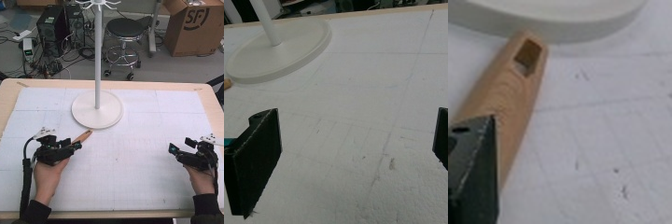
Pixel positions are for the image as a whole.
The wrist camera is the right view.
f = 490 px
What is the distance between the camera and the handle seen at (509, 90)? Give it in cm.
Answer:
about 16.4 cm
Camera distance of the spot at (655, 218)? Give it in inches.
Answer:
about 7.1 in
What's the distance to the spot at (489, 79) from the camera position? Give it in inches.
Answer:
about 6.6 in
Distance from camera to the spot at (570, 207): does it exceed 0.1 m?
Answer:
yes
